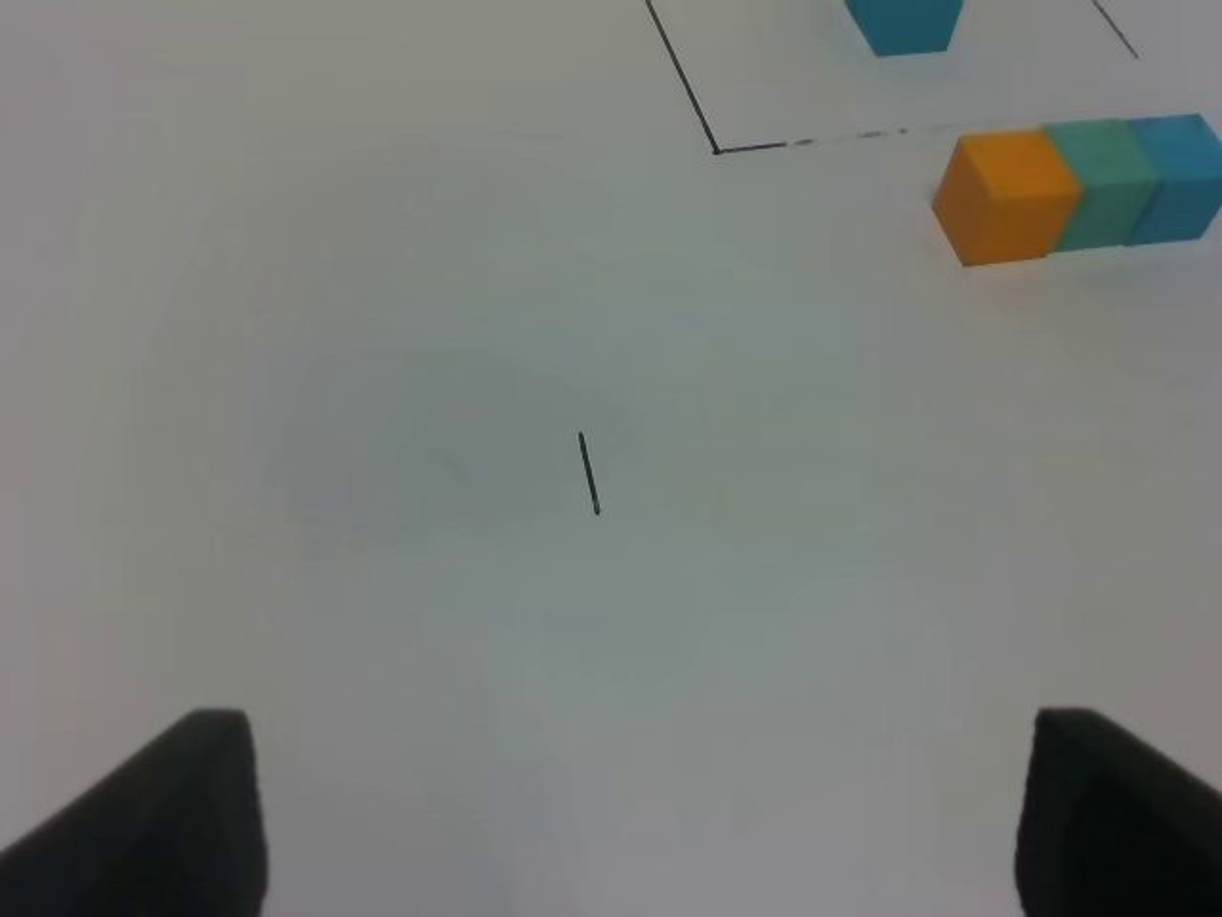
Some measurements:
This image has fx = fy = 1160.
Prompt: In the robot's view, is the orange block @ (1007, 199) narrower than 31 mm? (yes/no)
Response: no

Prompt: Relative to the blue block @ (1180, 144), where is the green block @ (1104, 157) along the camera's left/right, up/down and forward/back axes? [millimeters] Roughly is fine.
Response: left by 36 mm, down by 8 mm, back by 8 mm

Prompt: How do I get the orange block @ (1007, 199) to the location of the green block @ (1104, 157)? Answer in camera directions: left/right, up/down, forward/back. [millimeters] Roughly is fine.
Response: right by 43 mm, up by 19 mm, forward by 5 mm

